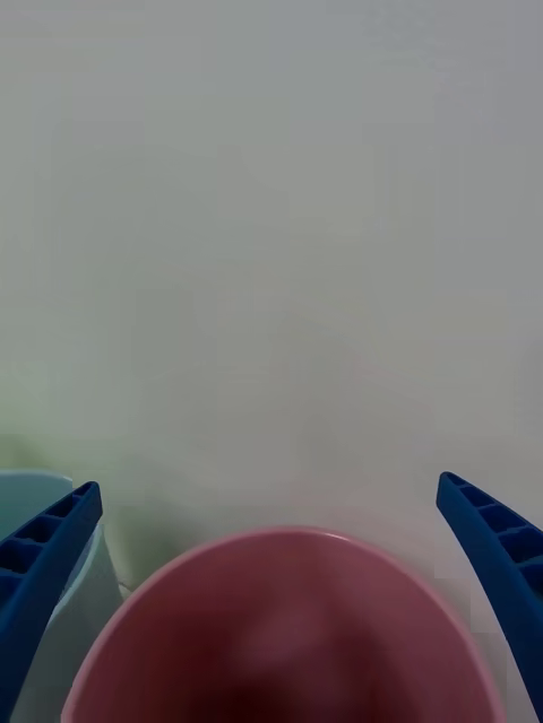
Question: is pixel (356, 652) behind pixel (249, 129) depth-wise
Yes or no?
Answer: Yes.

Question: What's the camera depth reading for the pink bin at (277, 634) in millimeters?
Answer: 264 mm.

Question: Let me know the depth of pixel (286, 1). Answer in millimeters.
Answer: 169 mm.

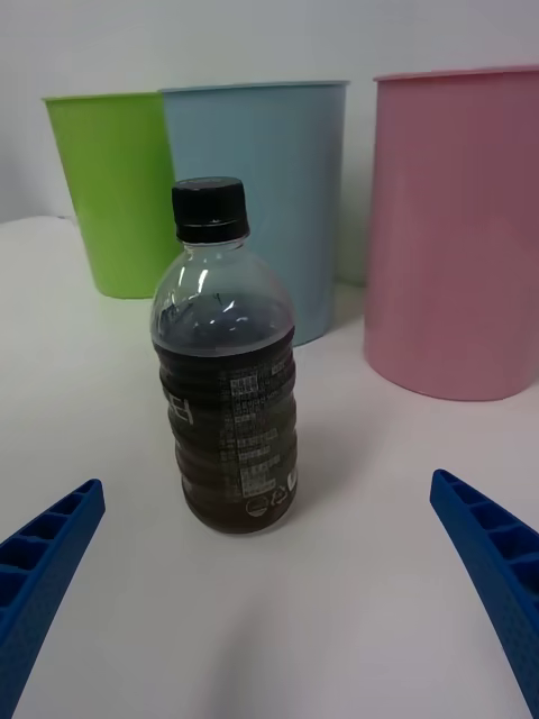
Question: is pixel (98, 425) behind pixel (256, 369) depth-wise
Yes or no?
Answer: Yes.

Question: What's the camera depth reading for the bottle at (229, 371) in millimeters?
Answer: 191 mm.

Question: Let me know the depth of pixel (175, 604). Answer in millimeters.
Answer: 215 mm.

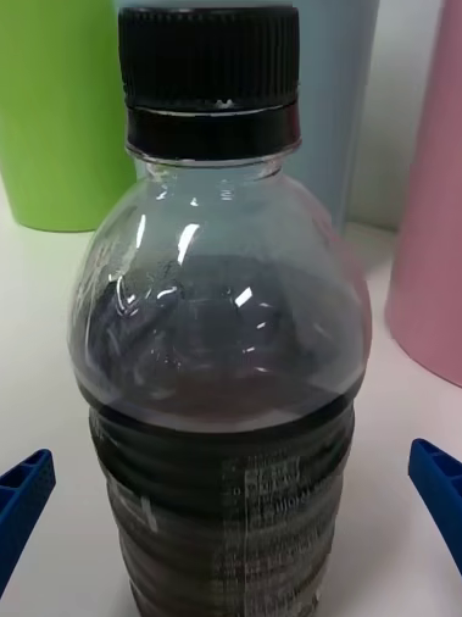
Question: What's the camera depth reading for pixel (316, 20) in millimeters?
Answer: 237 mm.

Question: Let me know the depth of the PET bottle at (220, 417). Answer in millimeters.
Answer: 87 mm.

